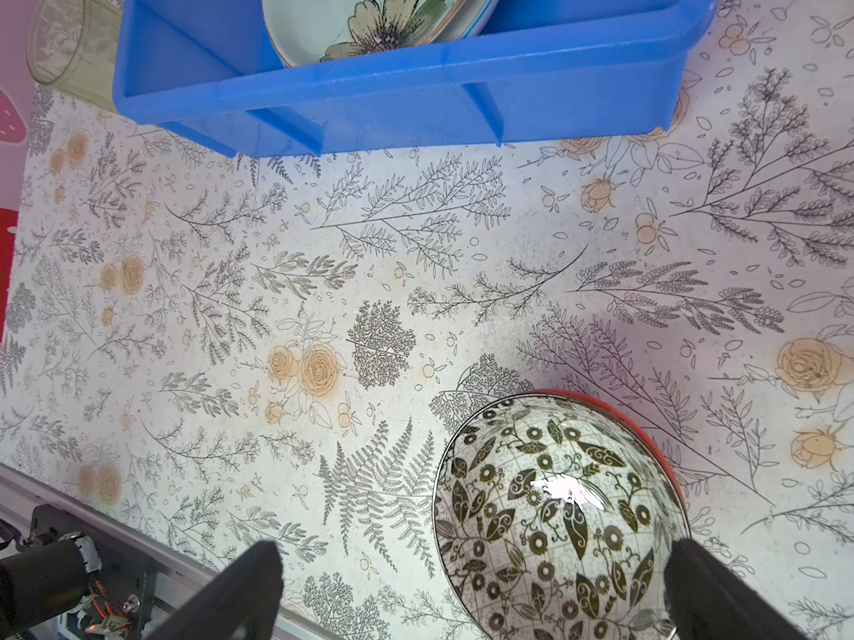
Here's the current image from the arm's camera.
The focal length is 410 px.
Does the blue bin at (571, 66) appear on the left or right relative to the tool tip?
[a] left
[b] right
Answer: b
What forward distance along the gripper's pointing direction separates the fingertips from the blue bin at (571, 66)?
[a] 5.4 inches
[b] 2.9 inches
Answer: a
Where does the blue bin at (571, 66) lie vertically with respect to the gripper's line of approach, according to the wrist camera?
[a] down by 4.2 inches
[b] up by 4.2 inches
Answer: b
